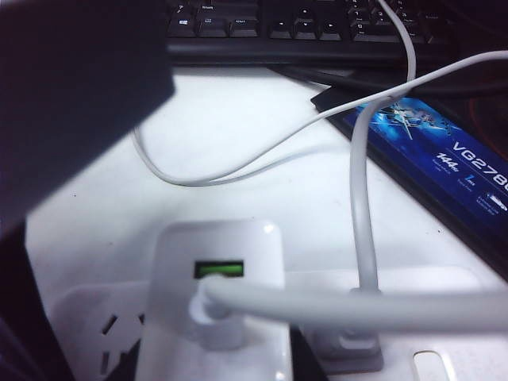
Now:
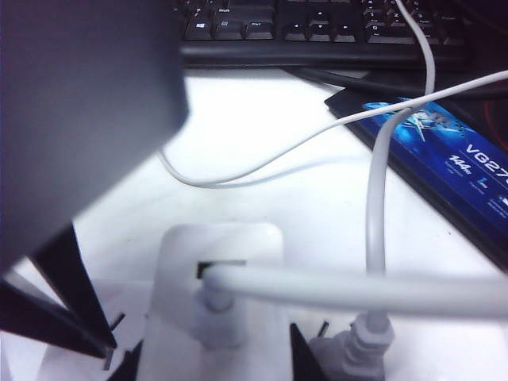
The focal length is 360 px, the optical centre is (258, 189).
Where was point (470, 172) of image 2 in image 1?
[457, 170]
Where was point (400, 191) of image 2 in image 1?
[388, 189]
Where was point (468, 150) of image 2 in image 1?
[455, 148]
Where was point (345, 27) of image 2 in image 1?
[330, 25]
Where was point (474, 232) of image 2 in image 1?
[463, 229]
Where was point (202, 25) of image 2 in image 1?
[185, 22]
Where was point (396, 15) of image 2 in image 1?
[380, 14]
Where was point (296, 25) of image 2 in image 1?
[281, 23]
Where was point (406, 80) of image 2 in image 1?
[392, 79]
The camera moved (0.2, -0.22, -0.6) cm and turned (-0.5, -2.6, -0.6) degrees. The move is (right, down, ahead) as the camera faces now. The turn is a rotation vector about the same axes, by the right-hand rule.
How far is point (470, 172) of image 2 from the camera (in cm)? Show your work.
In image 1: (457, 170)
Lens distortion: small
With the camera's turn undone = (457, 170) rotated by (0.5, 2.6, 0.6) degrees = (479, 169)
Disparity in x = 479 - 470 = 9 px, too small to triangulate
Estimated depth: about 22.0 cm
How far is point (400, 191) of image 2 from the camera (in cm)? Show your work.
In image 1: (388, 189)
Lens distortion: small
With the camera's turn undone = (388, 189) rotated by (0.5, 2.6, 0.6) degrees = (407, 187)
Disparity in x = 407 - 400 = 7 px, too small to triangulate
Estimated depth: about 22.6 cm
